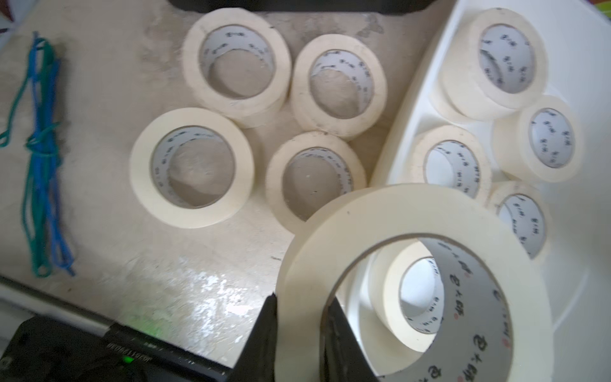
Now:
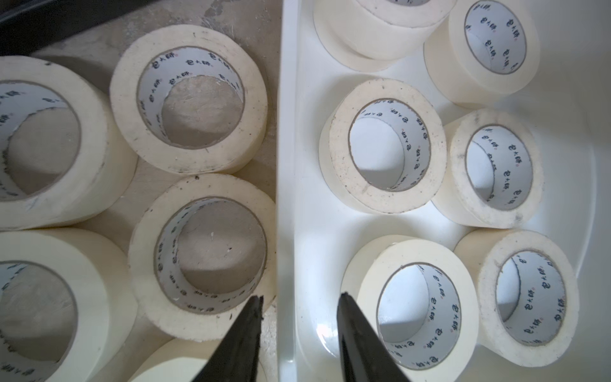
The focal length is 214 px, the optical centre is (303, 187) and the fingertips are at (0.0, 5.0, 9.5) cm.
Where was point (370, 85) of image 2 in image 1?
[453, 129]
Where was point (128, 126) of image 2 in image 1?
[299, 84]
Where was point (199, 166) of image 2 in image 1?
[330, 128]
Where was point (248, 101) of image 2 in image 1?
[373, 102]
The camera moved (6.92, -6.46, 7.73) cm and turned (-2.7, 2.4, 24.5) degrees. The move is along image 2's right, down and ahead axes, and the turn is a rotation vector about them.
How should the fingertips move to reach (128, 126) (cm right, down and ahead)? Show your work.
Same point in image 1: (299, 84)
Lens distortion: small
Without the rotation = (299, 84) rotated by (2.7, -2.4, -24.5) degrees = (244, 84)
Shift in x = 244 - 128 = 116 px
Pixels from centre = 244 - 303 = -59 px
Depth = (focal length · move right - pixels from centre · move ahead) / shift = (214 · 6.92 - (-59) · 7.73) / 116 = (1480.88 - (-456.07)) / 116 = 1936.95 / 116 = 16.7 cm
Right of the camera ≈ -13.6 cm
Down from the camera ≈ -4.4 cm
Offset = (right, down, depth) - fingertips = (-13.6, -4.4, 16.7) - (0.0, 5.0, 9.5) = (-13.6, -9.4, 7.2) cm
Between the fingers? no
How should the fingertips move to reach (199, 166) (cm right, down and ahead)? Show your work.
Same point in image 1: (330, 128)
Lens distortion: small
Without the rotation = (330, 128) rotated by (2.7, -2.4, -24.5) degrees = (292, 113)
Shift in x = 292 - 199 = 93 px
Pixels from centre = 292 - 303 = -11 px
Depth = (focal length · move right - pixels from centre · move ahead) / shift = (214 · 6.92 - (-11) · 7.73) / 93 = (1480.88 - (-85.03)) / 93 = 1565.91 / 93 = 16.8 cm
Right of the camera ≈ -8.1 cm
Down from the camera ≈ -1.5 cm
Offset = (right, down, depth) - fingertips = (-8.1, -1.5, 16.8) - (0.0, 5.0, 9.5) = (-8.1, -6.5, 7.3) cm
Between the fingers? no
